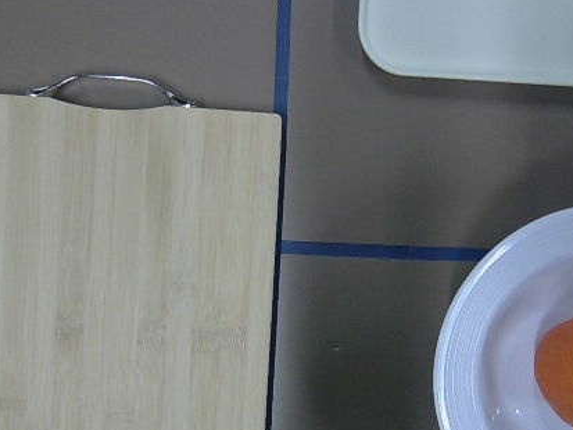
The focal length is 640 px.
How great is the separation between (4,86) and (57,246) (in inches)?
4.71

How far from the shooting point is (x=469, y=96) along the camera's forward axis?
1.550 ft

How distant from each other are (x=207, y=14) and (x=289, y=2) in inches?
2.33

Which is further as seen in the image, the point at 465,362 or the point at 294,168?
the point at 294,168

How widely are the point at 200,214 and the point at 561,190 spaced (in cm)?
26.9

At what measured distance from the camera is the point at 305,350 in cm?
47.7

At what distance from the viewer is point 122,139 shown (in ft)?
1.526

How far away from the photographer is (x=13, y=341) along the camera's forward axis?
468 millimetres

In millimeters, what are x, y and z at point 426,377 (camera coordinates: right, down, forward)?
(106, 124, 476)

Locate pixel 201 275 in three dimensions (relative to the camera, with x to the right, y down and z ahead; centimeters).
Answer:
(-6.0, 4.3, 46.4)

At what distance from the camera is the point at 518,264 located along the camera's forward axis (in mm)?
435

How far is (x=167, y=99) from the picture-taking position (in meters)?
0.475

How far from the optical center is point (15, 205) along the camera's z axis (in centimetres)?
46.7

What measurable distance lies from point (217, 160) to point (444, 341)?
205mm

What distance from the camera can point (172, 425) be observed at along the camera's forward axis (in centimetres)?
46.6

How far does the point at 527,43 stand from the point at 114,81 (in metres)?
0.300

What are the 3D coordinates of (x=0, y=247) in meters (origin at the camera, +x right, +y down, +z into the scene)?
(-0.201, 0.023, 0.467)

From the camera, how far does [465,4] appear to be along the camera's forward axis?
468 mm

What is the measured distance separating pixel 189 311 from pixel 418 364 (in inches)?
6.89

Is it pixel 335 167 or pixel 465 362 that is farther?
pixel 335 167

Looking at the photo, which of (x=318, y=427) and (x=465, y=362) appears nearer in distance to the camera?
(x=465, y=362)
